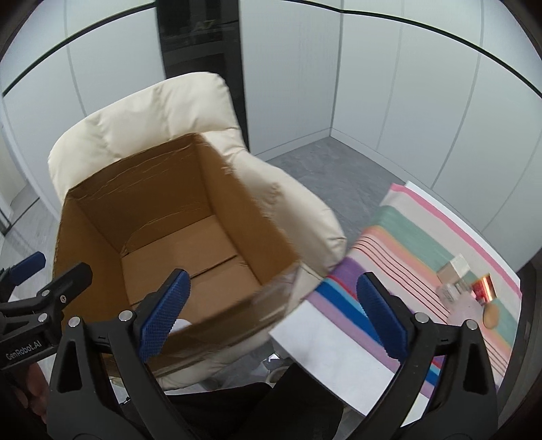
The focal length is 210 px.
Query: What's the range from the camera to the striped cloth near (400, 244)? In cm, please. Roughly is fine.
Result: ~37 cm
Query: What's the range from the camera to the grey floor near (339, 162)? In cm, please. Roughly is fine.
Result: ~133 cm
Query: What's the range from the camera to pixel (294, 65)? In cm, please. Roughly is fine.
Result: ~97 cm
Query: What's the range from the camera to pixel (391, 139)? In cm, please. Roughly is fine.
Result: ~115 cm
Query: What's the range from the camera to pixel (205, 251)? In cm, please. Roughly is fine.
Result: ~42 cm
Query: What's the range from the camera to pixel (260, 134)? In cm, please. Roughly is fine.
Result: ~118 cm
